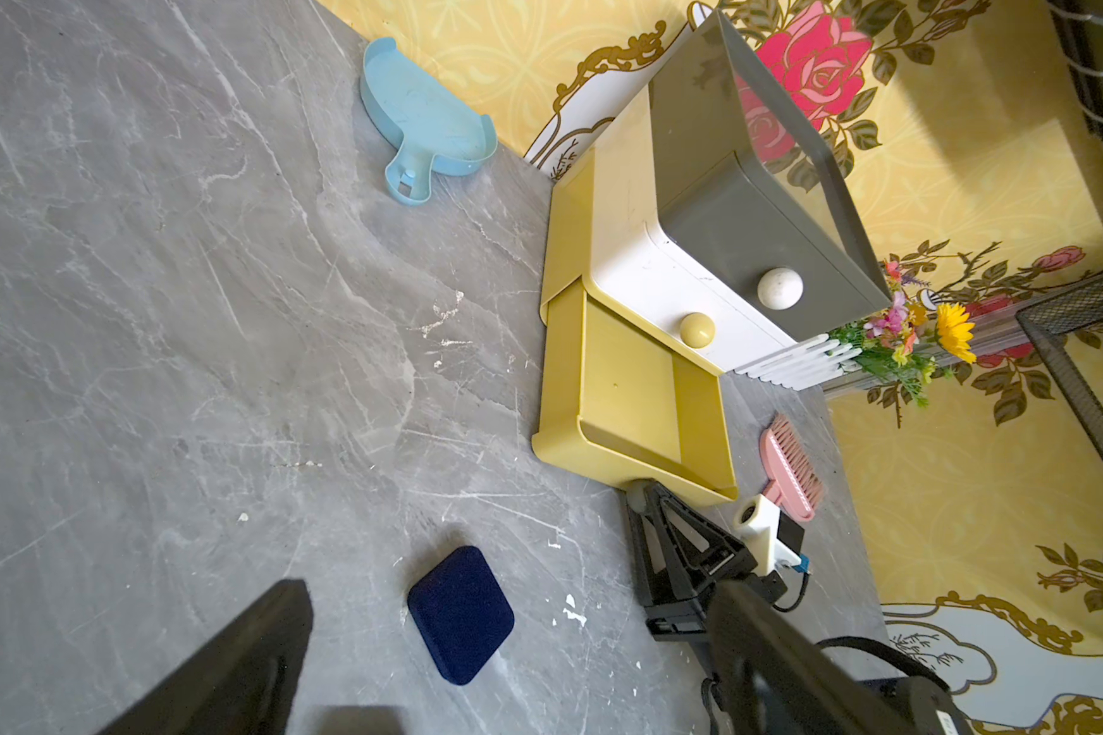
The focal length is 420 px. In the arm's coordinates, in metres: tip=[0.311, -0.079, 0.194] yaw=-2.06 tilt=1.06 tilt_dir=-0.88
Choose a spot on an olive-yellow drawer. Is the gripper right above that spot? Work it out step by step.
Olive-yellow drawer: at (632, 404)
Where the gripper would land: (313, 599)
Gap right in the image ≈ 0.284 m
Gap up in the image ≈ 0.169 m
Image right, in the arm's axes = (cos(yaw), sin(yaw)) = (cos(-2.06), sin(-2.06)) = (-0.470, -0.883)
Image up, in the arm's axes = (-sin(yaw), cos(yaw)) = (0.883, -0.470)
Move = gap right × image right + gap up × image up = 0.284 × (-0.470, -0.883) + 0.169 × (0.883, -0.470) = (0.016, -0.330) m
New position = tip + move = (0.311, -0.079) + (0.016, -0.330) = (0.327, -0.409) m
Length of the move = √(0.016² + (-0.330)²) = 0.330 m
Lined up (within 0.02 m)? 0.330 ≥ 0.02, so no
